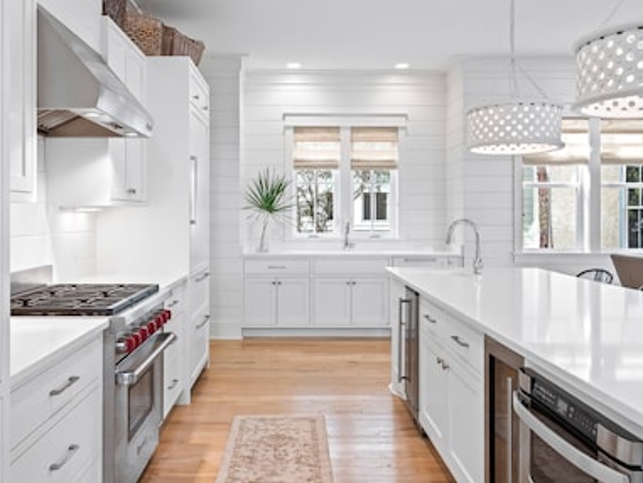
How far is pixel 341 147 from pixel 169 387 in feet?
12.7

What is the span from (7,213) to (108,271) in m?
2.56

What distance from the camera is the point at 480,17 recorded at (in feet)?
16.2

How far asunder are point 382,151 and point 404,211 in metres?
0.71

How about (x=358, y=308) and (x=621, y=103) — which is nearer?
(x=621, y=103)

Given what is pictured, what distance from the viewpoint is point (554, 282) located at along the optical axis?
136 inches

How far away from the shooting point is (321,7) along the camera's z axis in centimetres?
461

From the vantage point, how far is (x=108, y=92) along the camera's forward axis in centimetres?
230

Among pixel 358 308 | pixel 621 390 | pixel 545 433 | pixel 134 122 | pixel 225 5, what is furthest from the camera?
pixel 358 308

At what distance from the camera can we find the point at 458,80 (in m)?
6.24

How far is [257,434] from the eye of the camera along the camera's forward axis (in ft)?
11.3

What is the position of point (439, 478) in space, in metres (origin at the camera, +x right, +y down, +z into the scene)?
(0.55, 1.11, 2.90)

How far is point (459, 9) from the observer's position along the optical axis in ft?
15.5

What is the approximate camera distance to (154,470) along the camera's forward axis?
2954 millimetres

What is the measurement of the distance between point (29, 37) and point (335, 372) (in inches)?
137

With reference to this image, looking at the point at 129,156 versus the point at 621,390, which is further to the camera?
the point at 129,156

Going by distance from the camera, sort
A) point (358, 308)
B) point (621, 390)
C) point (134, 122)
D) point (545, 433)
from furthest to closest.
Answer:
point (358, 308) > point (134, 122) > point (545, 433) > point (621, 390)

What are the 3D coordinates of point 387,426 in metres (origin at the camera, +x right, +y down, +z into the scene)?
(0.38, 1.08, 3.59)

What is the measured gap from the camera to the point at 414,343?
353cm

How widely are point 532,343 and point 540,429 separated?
28 cm

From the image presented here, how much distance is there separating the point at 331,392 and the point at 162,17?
3213 millimetres

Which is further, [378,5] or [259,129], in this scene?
[259,129]

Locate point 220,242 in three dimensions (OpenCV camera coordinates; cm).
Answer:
(-102, 1, 602)
